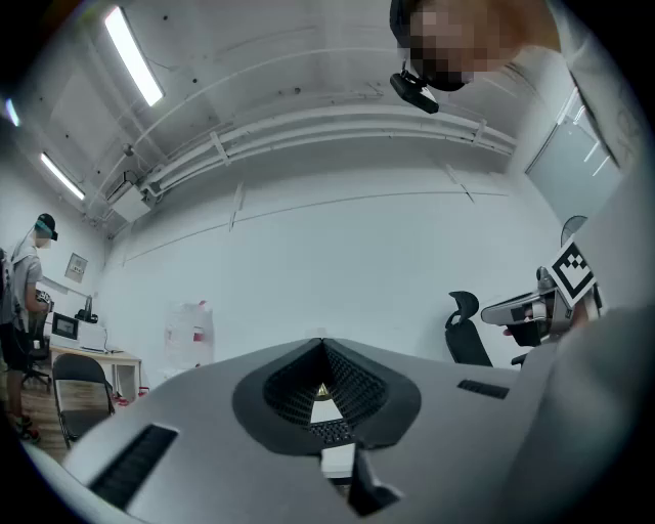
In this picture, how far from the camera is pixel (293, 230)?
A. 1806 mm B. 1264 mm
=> B
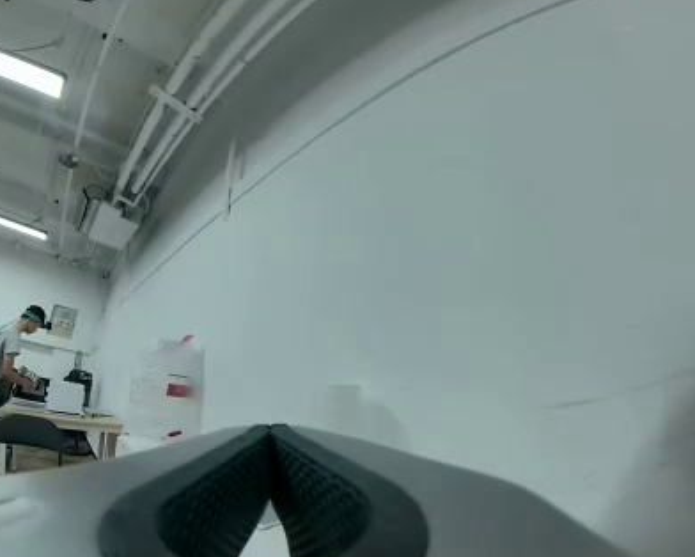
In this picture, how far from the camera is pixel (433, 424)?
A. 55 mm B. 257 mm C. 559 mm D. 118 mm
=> C
